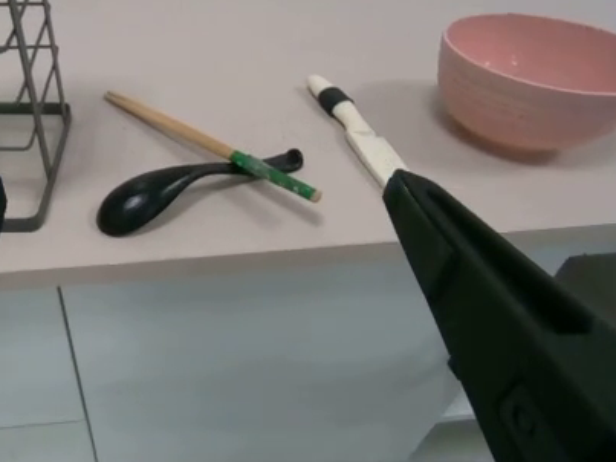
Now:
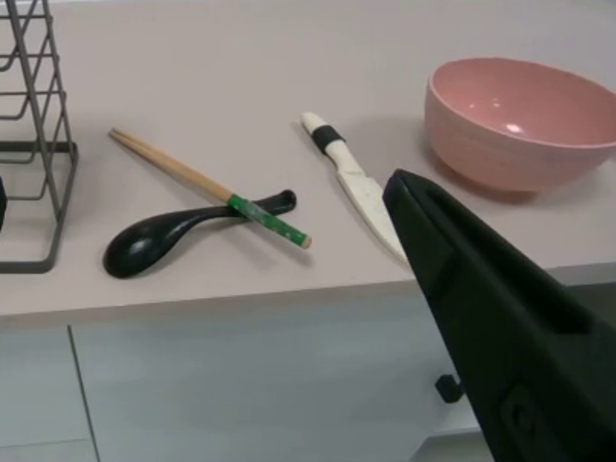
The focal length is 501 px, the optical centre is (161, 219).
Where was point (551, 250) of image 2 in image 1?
[575, 209]
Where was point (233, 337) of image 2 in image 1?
[235, 303]
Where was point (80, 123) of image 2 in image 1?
[73, 85]
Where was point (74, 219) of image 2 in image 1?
[65, 178]
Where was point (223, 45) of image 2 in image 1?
[224, 14]
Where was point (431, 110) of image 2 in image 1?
[446, 64]
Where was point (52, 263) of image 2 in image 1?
[42, 221]
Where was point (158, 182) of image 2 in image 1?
[155, 141]
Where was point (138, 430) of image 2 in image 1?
[134, 409]
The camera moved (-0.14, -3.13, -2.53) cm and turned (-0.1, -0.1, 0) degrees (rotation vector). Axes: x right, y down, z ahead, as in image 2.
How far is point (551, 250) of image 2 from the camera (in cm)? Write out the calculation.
In image 1: (575, 209)
Lens distortion: too large to triangulate
Estimated depth ~ 37.3 cm
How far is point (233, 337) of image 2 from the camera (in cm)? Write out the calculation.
In image 1: (235, 303)
Lens distortion: small
Without the rotation = (235, 303) rotated by (0.1, 0.1, 0) degrees = (236, 302)
Disparity in y = 302 - 337 = -35 px
Pixels from centre = 302 - 219 = 83 px
Depth = (focal length * move down - pixels from centre * move ahead) / disparity = (501 * (-3.13) - 83 * (-2.53)) / (-35) = (-1568.13 - (-209.99)) / (-35) = -1358.14 / (-35) = 38.8 cm
